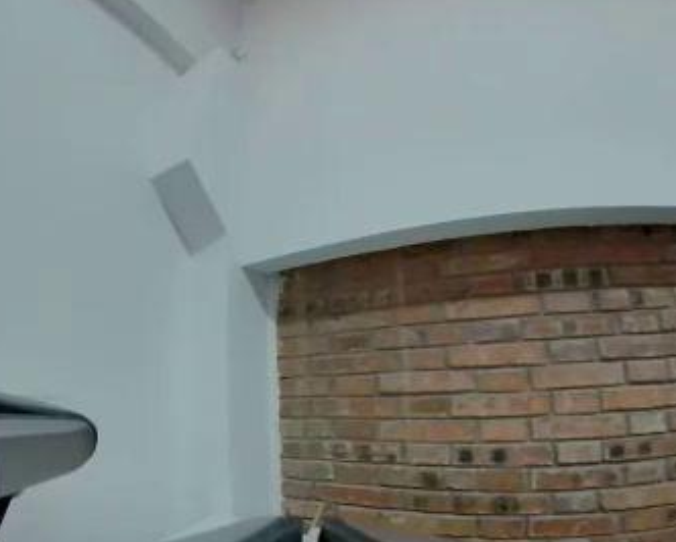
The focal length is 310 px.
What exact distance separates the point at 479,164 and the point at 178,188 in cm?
75.0

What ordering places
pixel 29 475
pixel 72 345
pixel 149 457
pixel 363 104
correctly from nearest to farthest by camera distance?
pixel 29 475 < pixel 72 345 < pixel 149 457 < pixel 363 104

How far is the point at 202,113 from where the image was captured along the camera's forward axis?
2.754 ft

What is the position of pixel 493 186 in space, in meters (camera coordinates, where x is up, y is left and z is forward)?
(0.202, -0.349, 0.688)

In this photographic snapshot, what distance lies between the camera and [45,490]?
1.023 feet

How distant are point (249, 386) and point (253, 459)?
0.202m

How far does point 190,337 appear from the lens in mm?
761

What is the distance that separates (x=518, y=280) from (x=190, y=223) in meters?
0.878

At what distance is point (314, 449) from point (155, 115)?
1118 mm

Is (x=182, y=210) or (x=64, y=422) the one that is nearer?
(x=64, y=422)

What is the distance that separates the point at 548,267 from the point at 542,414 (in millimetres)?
360

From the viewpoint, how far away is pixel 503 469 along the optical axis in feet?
1.890

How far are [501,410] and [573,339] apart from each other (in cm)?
24.6

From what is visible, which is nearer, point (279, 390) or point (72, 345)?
point (72, 345)

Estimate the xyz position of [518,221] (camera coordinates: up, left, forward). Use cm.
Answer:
(13.0, -40.9, 68.4)

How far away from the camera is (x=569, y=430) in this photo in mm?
564

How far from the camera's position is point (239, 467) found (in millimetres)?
624

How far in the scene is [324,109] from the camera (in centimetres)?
94.7

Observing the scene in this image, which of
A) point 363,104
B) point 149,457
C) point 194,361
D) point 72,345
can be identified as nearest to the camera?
point 72,345

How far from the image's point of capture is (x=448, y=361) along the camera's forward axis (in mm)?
721

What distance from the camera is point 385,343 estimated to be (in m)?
0.790

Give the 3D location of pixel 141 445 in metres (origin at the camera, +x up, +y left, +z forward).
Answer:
(-0.377, 0.455, 0.538)

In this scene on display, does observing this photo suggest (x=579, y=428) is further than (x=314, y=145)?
No
